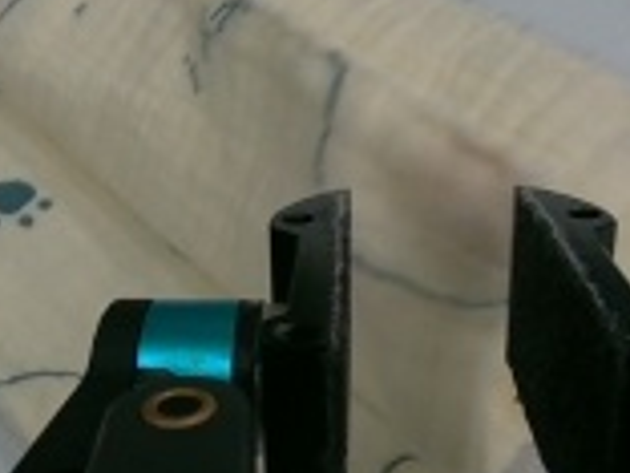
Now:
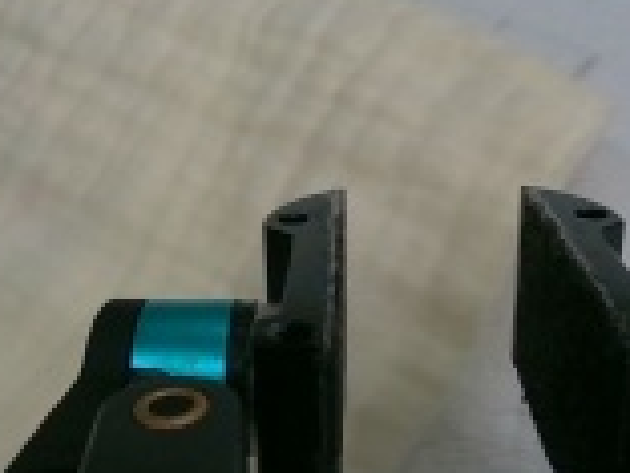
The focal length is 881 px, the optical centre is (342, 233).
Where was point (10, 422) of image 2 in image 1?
hidden
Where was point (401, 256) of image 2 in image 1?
hidden
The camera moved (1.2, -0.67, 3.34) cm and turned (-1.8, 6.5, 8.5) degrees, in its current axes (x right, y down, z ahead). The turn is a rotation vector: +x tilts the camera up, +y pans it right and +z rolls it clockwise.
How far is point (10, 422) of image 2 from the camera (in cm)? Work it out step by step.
Match in image 1: hidden, so can't triangulate
Estimated depth: about 13.5 cm
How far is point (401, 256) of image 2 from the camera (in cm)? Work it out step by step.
Match in image 1: hidden, so can't triangulate
Estimated depth: about 14.5 cm
